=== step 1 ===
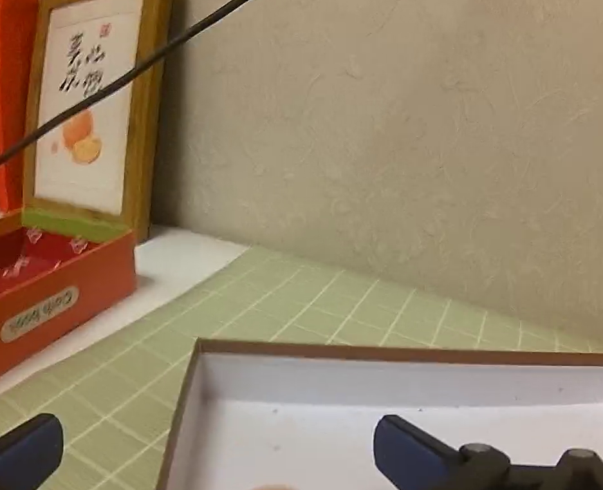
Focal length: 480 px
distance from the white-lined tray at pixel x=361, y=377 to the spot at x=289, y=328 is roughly ten centimetres
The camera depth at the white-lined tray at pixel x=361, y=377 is twenty-nine centimetres.
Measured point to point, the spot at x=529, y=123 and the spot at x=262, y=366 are thirty-four centimetres apart.
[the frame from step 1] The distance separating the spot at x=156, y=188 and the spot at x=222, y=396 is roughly forty centimetres.
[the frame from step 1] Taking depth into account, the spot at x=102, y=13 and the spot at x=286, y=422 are fifty-three centimetres apart.
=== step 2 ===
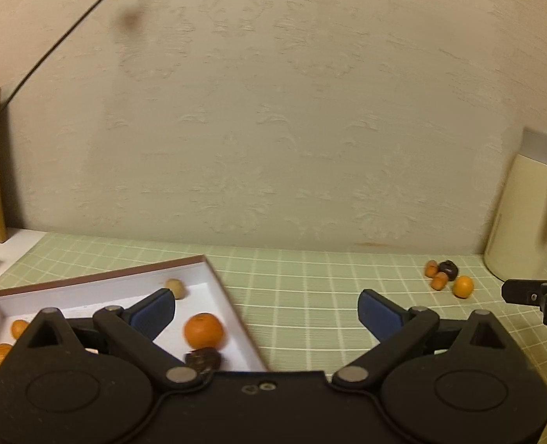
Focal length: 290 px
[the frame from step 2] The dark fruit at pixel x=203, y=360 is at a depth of twenty-four centimetres.
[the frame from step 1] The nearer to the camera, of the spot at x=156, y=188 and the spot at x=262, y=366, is the spot at x=262, y=366.
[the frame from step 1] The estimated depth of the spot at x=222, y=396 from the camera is twenty-nine centimetres.
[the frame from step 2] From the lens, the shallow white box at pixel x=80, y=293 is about thirty-one centimetres away.
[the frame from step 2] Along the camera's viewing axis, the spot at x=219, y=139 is forty-four centimetres out.
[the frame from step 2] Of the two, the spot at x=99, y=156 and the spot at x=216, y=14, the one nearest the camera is the spot at x=216, y=14.
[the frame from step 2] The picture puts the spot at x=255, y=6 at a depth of thirty-five centimetres.
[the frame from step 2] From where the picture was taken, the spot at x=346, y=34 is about thirty-six centimetres away.
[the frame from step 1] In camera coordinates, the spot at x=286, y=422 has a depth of twenty-eight centimetres.
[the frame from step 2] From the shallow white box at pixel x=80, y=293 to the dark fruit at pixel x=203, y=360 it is twenty centimetres.
